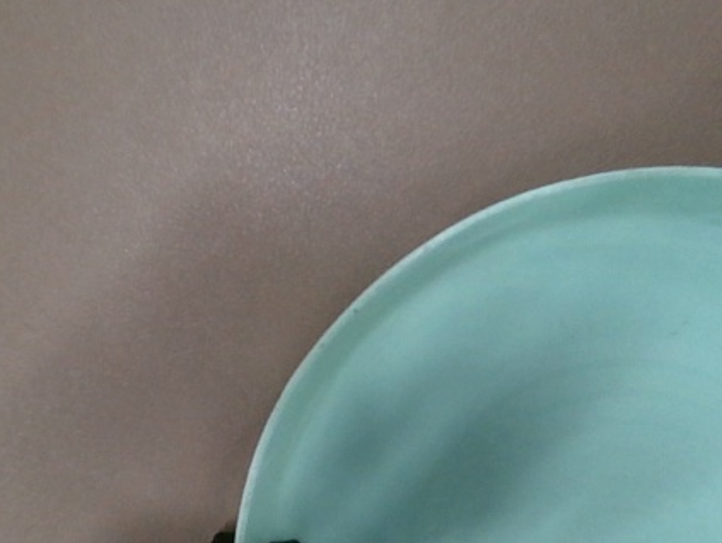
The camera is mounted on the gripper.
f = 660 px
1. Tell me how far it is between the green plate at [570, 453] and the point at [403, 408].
Around 4.2 cm, point to point.
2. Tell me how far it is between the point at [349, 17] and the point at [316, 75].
Around 1.4 cm, point to point.
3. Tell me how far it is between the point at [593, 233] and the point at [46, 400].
Around 12.9 cm, point to point.
